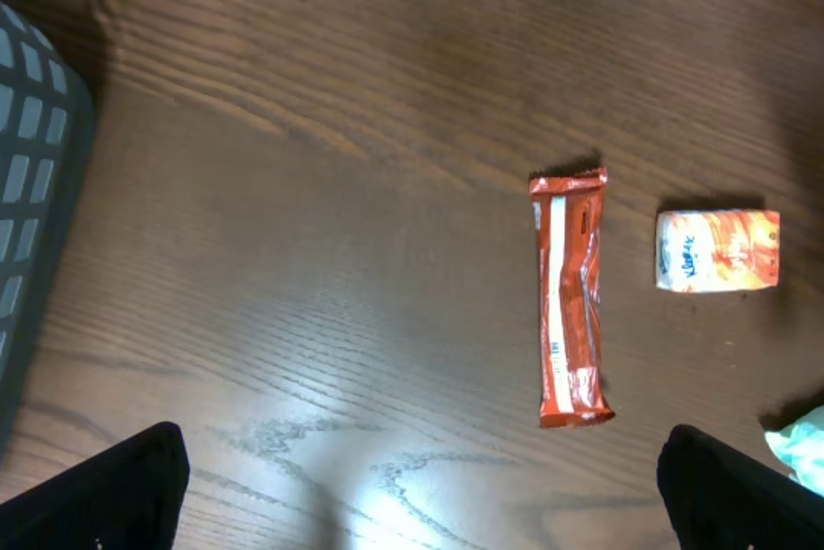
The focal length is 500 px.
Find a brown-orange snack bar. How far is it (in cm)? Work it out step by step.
Location: (568, 197)
Edges: (568, 177), (576, 424)
Size in pixels = √((576 - 568)² + (424 - 177)²) = 247 px
Real size ≈ 17.8 cm
Distance = focal length · real size / size in pixels = 500 · 17.8 / 247 = 36.0 cm
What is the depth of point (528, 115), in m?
0.348
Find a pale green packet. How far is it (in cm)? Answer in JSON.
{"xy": [809, 445], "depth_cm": 36.3}
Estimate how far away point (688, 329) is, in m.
0.364
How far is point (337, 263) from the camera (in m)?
0.354
